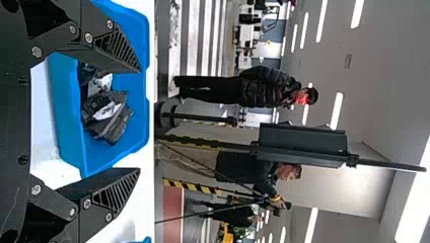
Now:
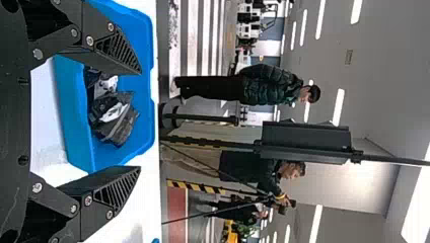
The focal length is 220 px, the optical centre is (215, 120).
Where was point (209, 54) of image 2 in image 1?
[209, 54]
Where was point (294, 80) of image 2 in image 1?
[292, 82]
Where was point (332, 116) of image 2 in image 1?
[330, 120]
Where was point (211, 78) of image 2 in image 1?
[211, 78]
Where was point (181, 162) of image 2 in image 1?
[177, 161]
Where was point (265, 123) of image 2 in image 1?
[262, 124]
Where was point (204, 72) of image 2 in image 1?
[204, 72]
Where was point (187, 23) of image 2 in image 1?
[187, 23]
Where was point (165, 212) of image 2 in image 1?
[160, 211]
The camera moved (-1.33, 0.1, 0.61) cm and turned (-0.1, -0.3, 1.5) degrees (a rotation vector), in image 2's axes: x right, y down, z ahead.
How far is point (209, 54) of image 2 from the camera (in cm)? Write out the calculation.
Same point in image 1: (209, 54)
Lens distortion: small
Corrected for the turn = (209, 54) rotated by (0.1, 0.3, -1.5) degrees = (208, 54)
Parallax in x = 208 - 209 = -1 px, too small to triangulate
Depth by eye ≈ 484.8 cm
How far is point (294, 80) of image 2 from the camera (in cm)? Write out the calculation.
Same point in image 1: (292, 82)
Lens distortion: small
Corrected for the turn = (292, 82) rotated by (0.1, 0.3, -1.5) degrees = (292, 80)
Parallax in x = 292 - 294 = -2 px, too small to triangulate
Depth by eye ≈ 279.1 cm
